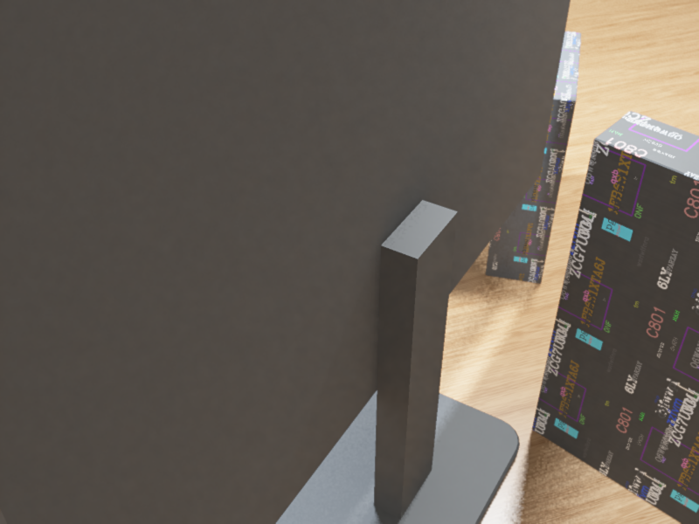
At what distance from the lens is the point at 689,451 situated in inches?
24.84

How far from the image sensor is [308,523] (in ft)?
2.180

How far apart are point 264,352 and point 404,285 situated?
0.409ft

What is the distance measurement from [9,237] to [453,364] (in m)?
0.606

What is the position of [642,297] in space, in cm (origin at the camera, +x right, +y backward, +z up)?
(20.8, -59.1, -2.5)

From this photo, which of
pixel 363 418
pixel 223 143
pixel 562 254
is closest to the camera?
pixel 223 143

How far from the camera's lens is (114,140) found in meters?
0.275

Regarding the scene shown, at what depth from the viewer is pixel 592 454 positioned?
70.8 cm

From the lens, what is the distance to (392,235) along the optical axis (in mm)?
512

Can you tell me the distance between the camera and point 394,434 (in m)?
0.607

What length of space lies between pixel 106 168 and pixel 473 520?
0.491 metres

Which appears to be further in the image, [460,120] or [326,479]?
[326,479]

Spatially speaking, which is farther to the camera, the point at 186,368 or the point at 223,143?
the point at 186,368

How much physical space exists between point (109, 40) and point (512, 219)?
0.646 meters

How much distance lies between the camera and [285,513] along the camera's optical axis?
671mm

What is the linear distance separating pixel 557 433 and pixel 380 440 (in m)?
0.191

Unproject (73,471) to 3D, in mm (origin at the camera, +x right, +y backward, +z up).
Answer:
(-104, -316, -79)

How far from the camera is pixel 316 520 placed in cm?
66.7

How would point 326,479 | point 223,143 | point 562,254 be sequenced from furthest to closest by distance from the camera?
point 562,254, point 326,479, point 223,143

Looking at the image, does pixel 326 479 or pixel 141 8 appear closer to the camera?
pixel 141 8

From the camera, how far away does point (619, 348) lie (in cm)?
63.0

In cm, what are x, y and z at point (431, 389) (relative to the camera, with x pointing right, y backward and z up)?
(6.0, -61.7, -9.4)

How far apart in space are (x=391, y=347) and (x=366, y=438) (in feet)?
0.661
